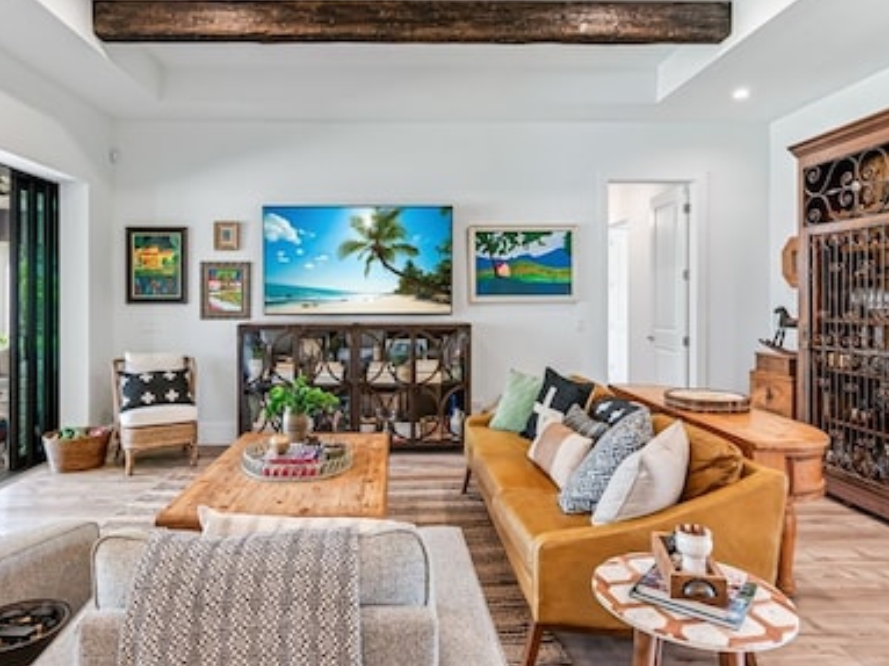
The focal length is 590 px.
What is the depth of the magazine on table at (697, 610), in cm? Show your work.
Endpoints: (640, 575), (752, 605)
True size ≈ 29.0 cm
Apparent size = √((752 - 640)² + (605 - 575)²) = 116 px
Distance = focal length × true size / apparent size = 590 × 29.0 / 116 = 147.5 cm
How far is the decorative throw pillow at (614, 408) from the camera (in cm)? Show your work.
Endpoints: (588, 412), (641, 408)
True size ≈ 23.9 cm
Apparent size = √((641 - 588)² + (412 - 408)²) = 53 px
Distance = focal length × true size / apparent size = 590 × 23.9 / 53 = 266.1 cm
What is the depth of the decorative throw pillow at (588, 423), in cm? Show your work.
Endpoints: (567, 411), (601, 435)
True size ≈ 19.6 cm
Apparent size = √((601 - 567)² + (435 - 411)²) = 42 px
Distance = focal length × true size / apparent size = 590 × 19.6 / 42 = 275.3 cm
